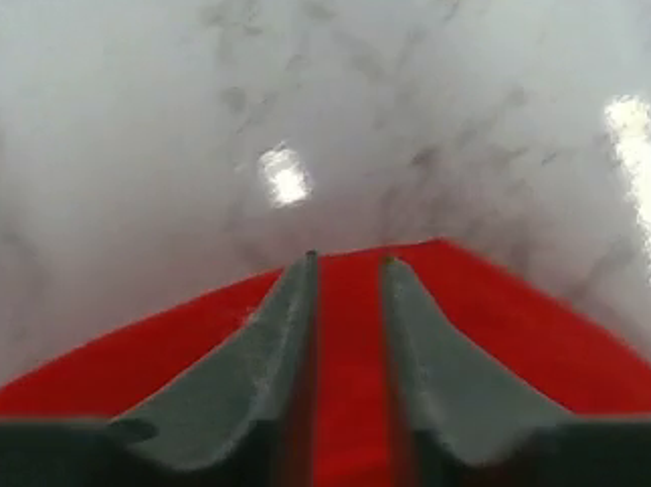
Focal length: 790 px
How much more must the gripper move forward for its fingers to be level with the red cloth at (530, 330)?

9.4 cm

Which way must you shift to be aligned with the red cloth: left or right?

Right

